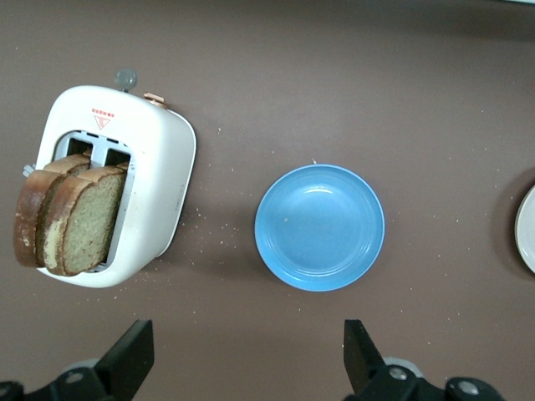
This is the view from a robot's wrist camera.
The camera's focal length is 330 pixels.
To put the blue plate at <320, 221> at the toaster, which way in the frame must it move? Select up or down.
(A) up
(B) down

(A) up

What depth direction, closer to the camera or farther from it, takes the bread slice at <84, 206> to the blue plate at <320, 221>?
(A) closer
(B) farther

(B) farther

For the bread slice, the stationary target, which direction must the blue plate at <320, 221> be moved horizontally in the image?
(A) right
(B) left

(B) left

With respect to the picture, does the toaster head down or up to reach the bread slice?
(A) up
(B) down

(B) down

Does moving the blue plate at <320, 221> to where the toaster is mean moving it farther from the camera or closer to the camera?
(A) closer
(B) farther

(A) closer

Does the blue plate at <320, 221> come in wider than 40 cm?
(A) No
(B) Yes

(A) No

